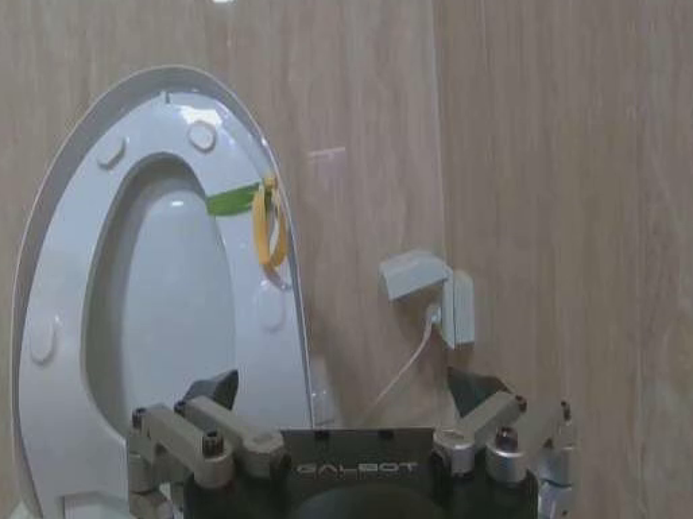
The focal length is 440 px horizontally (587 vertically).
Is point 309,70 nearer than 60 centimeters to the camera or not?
no
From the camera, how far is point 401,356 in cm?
95.0
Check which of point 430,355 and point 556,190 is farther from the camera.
point 430,355
